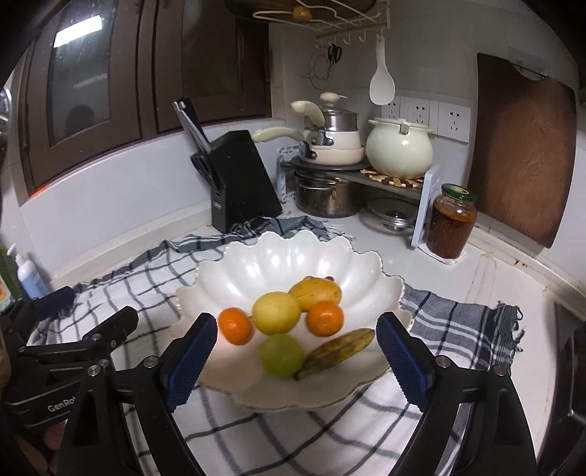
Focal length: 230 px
The checked cloth at pixel (293, 439) is how far from point (370, 188)?
Answer: 58.5 cm
Are the camera and the checked cloth at pixel (293, 439) separated by more than 10 cm? (yes/no)
Answer: yes
Checking: how far is point (463, 200) from my camera right now?
Answer: 33.9 cm
